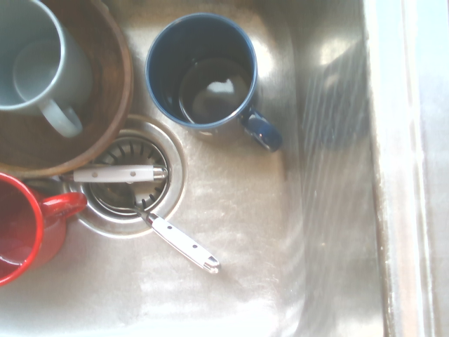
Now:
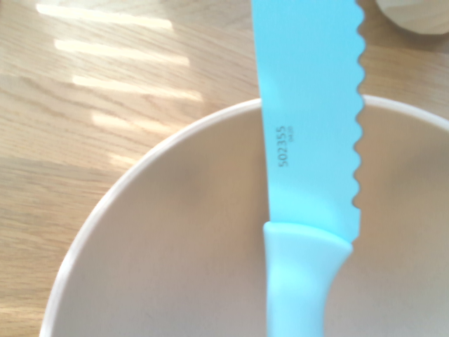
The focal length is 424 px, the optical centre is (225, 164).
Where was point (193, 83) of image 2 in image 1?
out of view
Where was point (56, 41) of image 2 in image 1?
out of view
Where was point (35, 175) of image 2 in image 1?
out of view
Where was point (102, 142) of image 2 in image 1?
out of view
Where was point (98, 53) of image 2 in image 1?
out of view
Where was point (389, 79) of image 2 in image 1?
out of view
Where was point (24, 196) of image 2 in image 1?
out of view
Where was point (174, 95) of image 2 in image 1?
out of view
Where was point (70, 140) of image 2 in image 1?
out of view
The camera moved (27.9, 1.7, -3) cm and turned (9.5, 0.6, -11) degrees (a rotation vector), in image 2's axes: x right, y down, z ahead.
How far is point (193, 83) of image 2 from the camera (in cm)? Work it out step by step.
Match in image 1: out of view, so can't triangulate
Depth by eye ≈ 25.5 cm
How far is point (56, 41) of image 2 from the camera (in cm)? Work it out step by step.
Match in image 1: out of view, so can't triangulate
Depth by eye ≈ 26.0 cm
